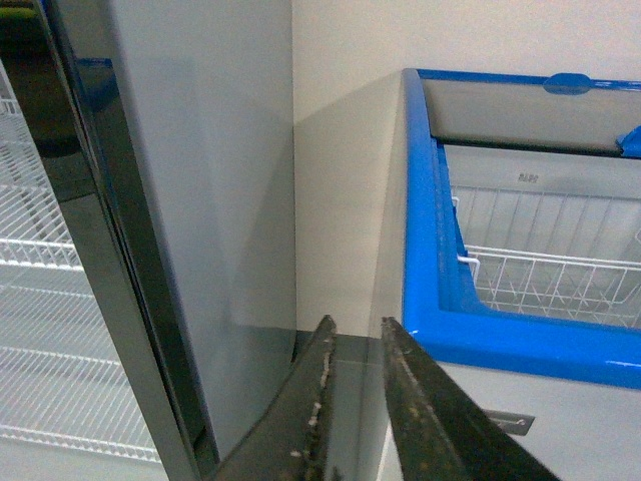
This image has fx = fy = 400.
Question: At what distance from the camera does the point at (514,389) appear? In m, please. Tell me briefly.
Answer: The scene depth at the point at (514,389) is 0.264 meters.

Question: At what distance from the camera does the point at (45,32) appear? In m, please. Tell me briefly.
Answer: The scene depth at the point at (45,32) is 0.189 meters.

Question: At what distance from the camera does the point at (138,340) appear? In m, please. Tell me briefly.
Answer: The scene depth at the point at (138,340) is 0.312 meters.

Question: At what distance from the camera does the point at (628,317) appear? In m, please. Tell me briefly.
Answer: The scene depth at the point at (628,317) is 0.687 meters.

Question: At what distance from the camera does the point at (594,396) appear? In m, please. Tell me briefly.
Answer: The scene depth at the point at (594,396) is 0.257 meters.

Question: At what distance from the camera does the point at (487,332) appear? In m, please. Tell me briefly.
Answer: The scene depth at the point at (487,332) is 0.253 meters.

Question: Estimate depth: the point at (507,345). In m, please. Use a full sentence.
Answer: The camera sees the point at (507,345) at a depth of 0.246 meters.

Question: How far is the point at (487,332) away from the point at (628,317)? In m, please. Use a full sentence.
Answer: The Euclidean distance from the point at (487,332) to the point at (628,317) measures 0.615 meters.

